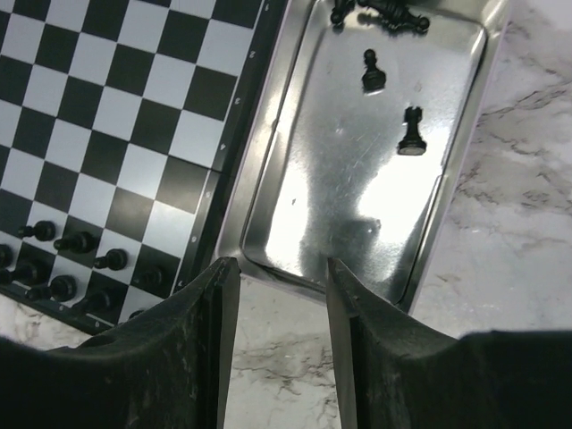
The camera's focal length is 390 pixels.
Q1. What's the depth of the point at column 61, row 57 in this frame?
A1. 0.285 meters

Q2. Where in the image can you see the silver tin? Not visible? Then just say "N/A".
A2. column 342, row 179

